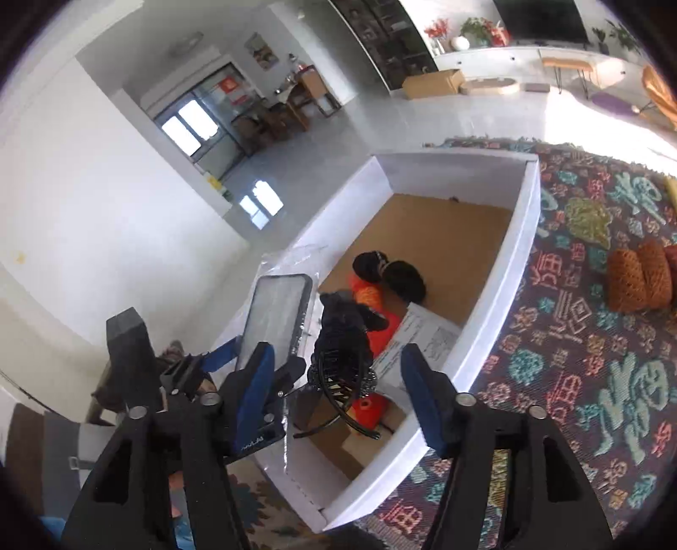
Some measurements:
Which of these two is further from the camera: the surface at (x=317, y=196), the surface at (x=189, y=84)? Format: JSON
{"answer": "surface at (x=189, y=84)"}

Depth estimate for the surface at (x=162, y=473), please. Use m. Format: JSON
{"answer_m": 0.05}

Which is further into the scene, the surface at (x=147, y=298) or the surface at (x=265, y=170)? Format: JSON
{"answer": "surface at (x=265, y=170)"}

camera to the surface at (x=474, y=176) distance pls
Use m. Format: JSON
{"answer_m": 0.34}

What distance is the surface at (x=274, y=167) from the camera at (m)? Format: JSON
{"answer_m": 3.14}

